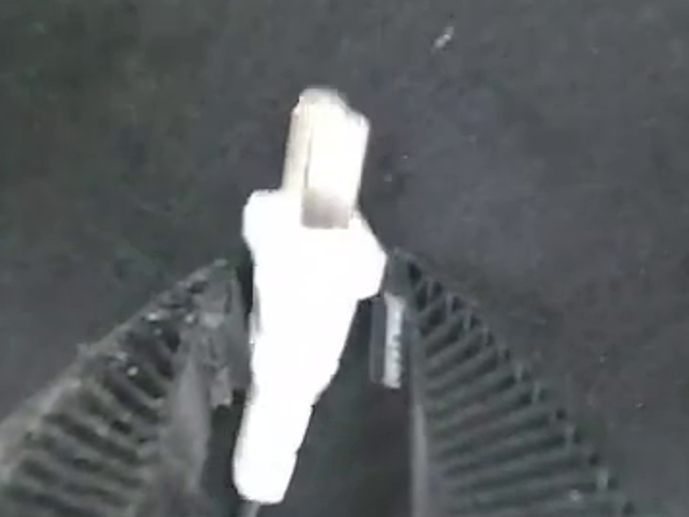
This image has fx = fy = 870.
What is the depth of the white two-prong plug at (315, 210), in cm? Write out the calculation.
True size ≈ 4.4 cm
Opposite edges: (308, 424), (319, 89)
Size in pixels = √((319 - 308)² + (424 - 89)²) = 335 px
Distance = focal length × true size / size in pixels = 870 × 4.4 / 335 = 11.4 cm
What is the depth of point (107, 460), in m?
0.085
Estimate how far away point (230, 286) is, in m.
0.115
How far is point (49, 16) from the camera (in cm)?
11.4
